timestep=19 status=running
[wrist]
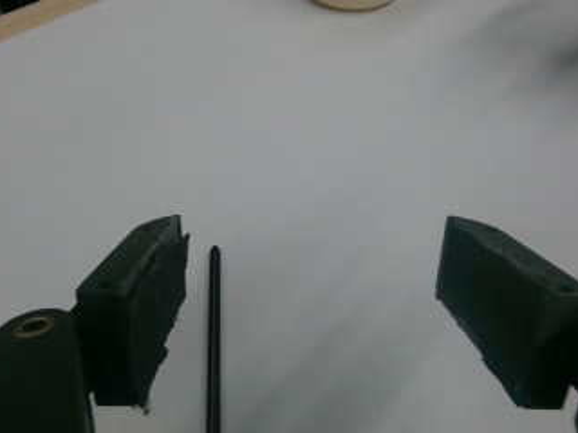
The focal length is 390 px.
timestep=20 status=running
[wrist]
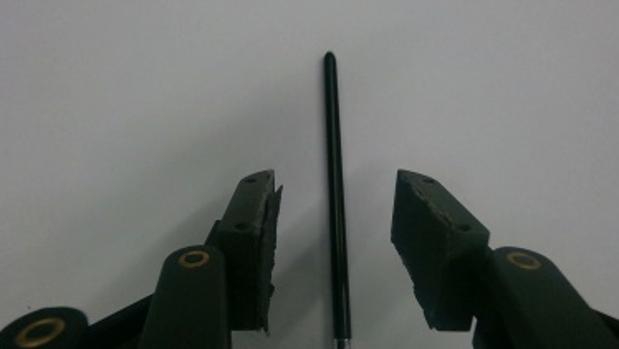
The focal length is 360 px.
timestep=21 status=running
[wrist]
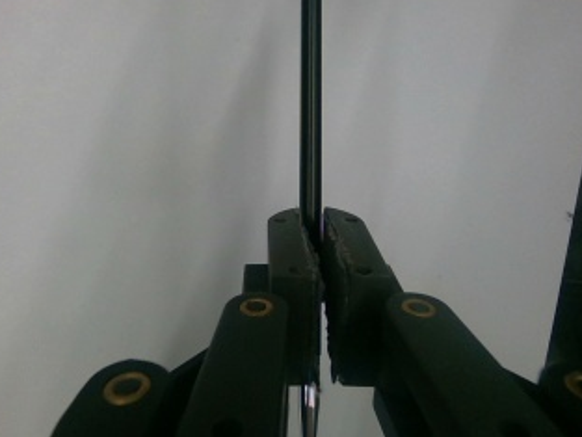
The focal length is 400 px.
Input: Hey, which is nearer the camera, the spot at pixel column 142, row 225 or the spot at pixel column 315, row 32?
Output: spot at pixel column 315, row 32
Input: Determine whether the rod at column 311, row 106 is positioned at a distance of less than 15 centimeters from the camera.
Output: Yes.
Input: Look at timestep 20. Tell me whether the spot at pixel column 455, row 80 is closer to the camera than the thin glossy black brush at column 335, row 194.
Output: No.
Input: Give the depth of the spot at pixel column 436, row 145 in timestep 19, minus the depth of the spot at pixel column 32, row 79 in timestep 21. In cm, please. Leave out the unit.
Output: 8.6
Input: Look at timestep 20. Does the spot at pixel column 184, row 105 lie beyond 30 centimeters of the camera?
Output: No.
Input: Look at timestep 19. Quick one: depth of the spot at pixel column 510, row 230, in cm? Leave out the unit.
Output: 22.4
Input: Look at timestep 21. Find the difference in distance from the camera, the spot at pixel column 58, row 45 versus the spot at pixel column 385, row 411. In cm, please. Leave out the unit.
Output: 11.0
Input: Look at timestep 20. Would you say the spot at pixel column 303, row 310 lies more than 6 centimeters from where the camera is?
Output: Yes.
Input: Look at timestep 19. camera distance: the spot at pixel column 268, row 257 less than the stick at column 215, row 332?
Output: No.
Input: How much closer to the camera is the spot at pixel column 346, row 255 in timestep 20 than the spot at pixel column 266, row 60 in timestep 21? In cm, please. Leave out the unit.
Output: 4.6
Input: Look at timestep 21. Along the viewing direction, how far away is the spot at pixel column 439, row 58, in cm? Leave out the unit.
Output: 17.7
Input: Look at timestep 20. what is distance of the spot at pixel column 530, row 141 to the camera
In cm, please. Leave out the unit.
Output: 15.1
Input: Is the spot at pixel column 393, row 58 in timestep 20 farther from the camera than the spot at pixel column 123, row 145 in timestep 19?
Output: No.
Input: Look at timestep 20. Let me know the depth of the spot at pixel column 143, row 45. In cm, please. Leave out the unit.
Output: 16.3
